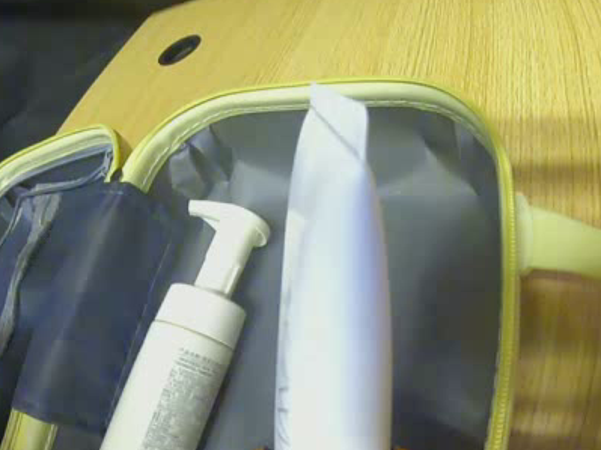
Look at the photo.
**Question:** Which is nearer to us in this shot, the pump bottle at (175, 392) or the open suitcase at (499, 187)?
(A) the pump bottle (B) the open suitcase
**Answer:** (B)

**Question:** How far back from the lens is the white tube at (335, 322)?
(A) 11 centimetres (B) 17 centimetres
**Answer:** (A)

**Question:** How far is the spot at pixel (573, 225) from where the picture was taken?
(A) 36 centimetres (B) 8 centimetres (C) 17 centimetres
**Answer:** (C)

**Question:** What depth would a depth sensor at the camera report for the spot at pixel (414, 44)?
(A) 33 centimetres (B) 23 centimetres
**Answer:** (A)

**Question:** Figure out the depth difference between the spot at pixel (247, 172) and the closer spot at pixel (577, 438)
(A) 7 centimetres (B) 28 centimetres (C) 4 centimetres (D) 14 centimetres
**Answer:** (D)

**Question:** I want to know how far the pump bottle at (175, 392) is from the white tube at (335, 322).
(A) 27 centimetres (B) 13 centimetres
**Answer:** (B)

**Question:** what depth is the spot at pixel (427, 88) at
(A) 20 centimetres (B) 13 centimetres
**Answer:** (A)

